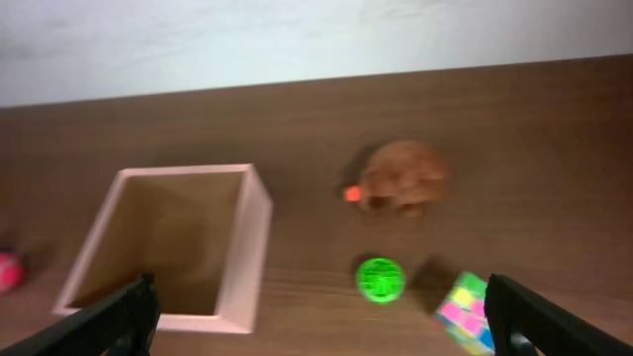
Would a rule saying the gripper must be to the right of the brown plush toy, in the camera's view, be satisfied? no
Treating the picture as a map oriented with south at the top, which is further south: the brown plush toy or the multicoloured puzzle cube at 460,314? the brown plush toy
